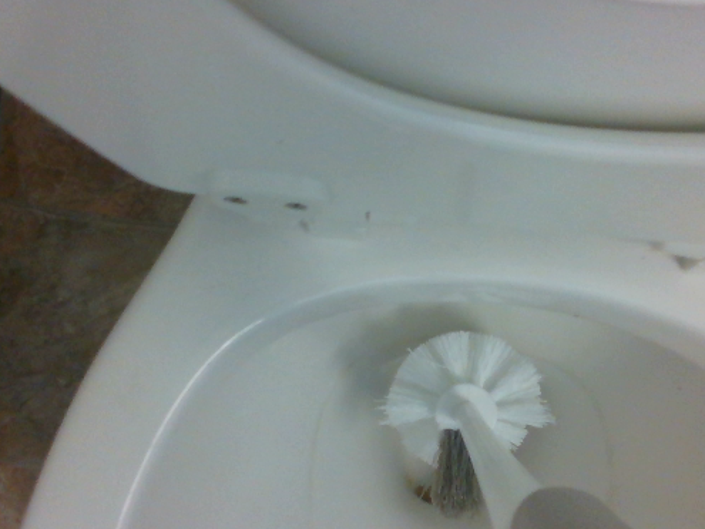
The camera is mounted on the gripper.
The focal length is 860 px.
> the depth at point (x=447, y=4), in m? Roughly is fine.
0.21
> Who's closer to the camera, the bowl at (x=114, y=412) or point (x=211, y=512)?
bowl at (x=114, y=412)
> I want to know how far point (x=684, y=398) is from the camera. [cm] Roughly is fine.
40
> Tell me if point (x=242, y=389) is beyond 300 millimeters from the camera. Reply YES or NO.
YES
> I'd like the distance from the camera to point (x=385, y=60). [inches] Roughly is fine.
9
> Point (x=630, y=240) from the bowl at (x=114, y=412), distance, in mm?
199
